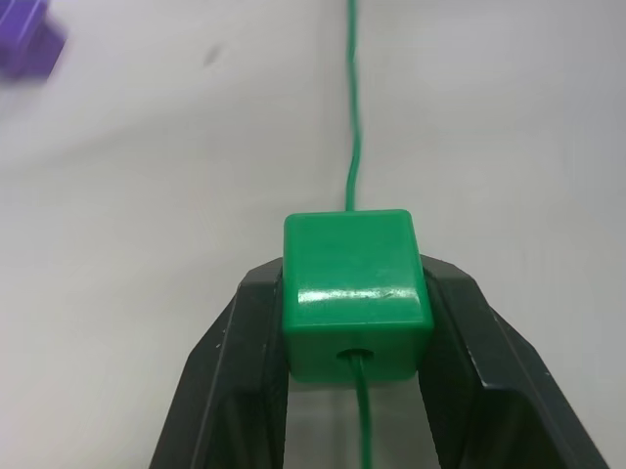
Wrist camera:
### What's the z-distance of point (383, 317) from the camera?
2.8 inches

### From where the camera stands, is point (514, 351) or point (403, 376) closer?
point (514, 351)

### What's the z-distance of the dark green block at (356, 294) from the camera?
2.9 inches

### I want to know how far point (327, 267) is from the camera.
3.0 inches

